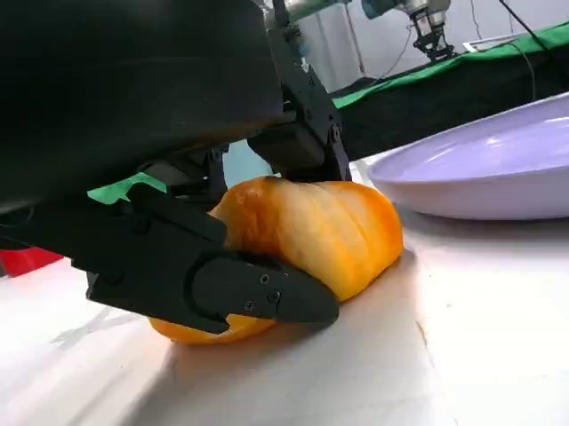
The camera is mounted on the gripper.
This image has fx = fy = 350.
Prompt: Does the spot at pixel (x=508, y=101) fall at a range of less than 160 cm from the camera? Answer yes or no.
Response: Yes

Prompt: Work out how far the spot at pixel (x=394, y=129) is from the camera's viewpoint.
Response: ~75.7 cm

Prompt: Could you check which is nearer to the camera, the spot at pixel (x=431, y=78) or the spot at pixel (x=535, y=20)?
Response: The spot at pixel (x=431, y=78)

